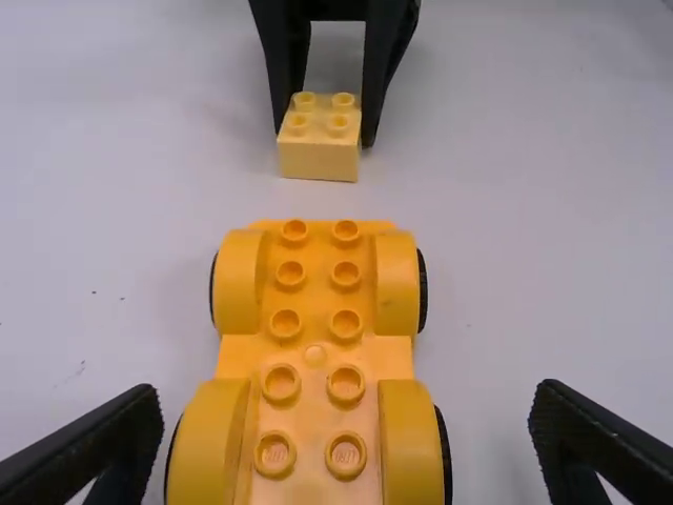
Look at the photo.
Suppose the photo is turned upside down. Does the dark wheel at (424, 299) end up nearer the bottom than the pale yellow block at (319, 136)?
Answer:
no
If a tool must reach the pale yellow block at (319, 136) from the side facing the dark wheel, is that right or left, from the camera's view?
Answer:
right
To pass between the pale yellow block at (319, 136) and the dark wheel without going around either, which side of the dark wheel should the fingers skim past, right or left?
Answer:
left
